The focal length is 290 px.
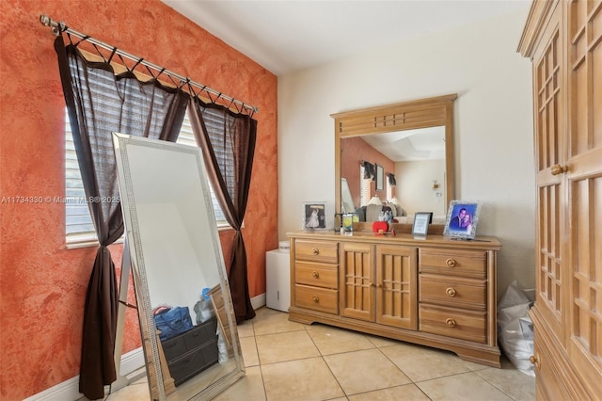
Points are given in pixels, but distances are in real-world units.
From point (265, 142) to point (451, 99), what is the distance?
1926 mm

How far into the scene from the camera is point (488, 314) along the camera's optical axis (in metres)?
2.07

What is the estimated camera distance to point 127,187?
62.4 inches

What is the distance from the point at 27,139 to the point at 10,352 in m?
1.09

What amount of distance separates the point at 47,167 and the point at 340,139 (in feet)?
8.00

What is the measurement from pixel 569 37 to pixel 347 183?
2.27 metres

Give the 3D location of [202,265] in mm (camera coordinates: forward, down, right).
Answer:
(1927, 427, -643)

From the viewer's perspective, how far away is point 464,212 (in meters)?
2.41

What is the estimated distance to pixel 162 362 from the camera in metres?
1.54

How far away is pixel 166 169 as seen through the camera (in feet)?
6.01

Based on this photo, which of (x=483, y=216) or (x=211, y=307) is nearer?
(x=211, y=307)

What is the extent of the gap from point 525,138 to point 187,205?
2632 millimetres

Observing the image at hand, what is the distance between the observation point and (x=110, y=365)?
1711 millimetres

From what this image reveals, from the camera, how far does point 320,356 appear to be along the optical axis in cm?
222

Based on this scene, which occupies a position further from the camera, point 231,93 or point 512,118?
point 231,93

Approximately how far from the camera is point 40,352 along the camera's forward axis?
5.24 ft

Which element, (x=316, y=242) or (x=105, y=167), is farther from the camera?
(x=316, y=242)

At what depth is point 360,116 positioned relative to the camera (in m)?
3.04

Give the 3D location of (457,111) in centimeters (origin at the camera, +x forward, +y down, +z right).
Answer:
(263, -79, 140)

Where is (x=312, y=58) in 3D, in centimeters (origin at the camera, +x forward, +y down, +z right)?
(318, -153, 13)

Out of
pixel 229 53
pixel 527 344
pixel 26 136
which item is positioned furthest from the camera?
pixel 229 53

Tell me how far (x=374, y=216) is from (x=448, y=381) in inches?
59.1

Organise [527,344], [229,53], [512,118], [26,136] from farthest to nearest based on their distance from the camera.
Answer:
1. [229,53]
2. [512,118]
3. [527,344]
4. [26,136]
